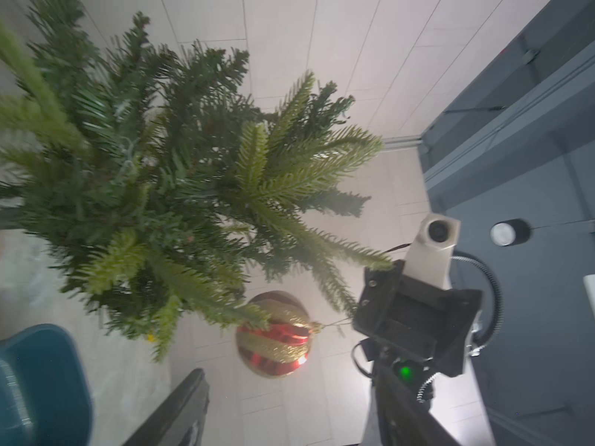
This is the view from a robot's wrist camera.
Tell me the end-effector-frame translation to the dark teal plastic tub near (18, 400).
[a] 303mm to the left / 188mm up / 104mm forward [b] 303mm to the right / 188mm down / 104mm forward [c] 303mm to the right / 188mm up / 104mm forward [d] 303mm to the left / 188mm down / 104mm forward

d

